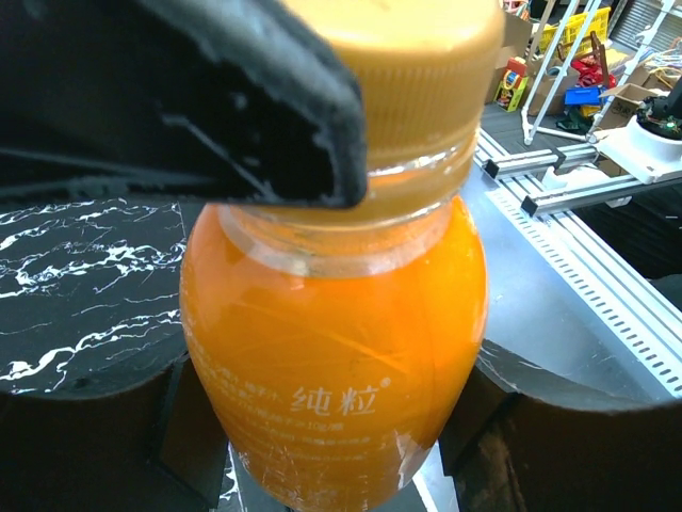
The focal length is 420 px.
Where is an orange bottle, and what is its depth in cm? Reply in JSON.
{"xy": [333, 322], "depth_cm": 6.3}
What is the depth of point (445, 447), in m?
0.101
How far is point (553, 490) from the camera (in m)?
0.061
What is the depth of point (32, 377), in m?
0.451
